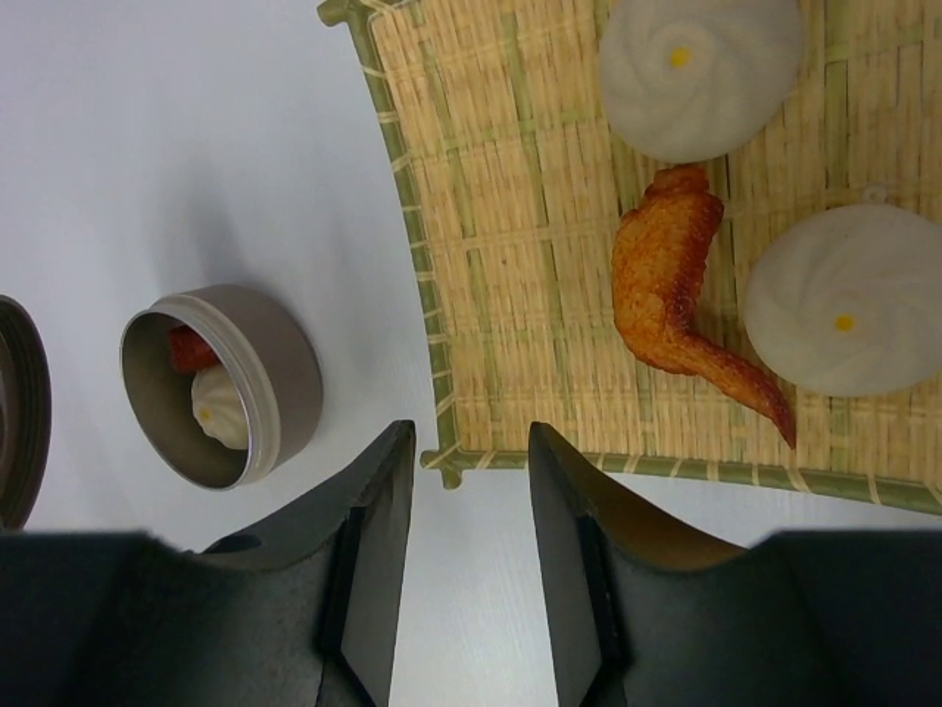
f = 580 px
What distance is the lid from the robot's fingertips? 23.6 cm.
